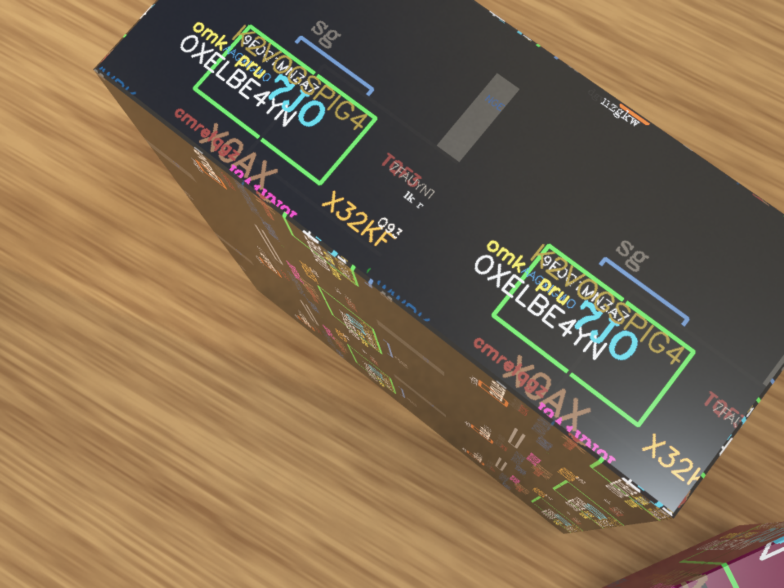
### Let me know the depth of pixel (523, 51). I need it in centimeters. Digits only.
22.0

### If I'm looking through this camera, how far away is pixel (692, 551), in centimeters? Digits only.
36.5

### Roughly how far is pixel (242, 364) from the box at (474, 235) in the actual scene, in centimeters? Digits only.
21.7

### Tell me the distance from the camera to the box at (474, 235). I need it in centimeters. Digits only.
21.1

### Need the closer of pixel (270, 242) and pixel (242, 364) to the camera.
pixel (270, 242)

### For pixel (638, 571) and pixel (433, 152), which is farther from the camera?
pixel (638, 571)

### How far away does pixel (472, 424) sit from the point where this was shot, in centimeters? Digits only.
29.4

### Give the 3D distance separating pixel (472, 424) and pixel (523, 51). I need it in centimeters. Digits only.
11.4

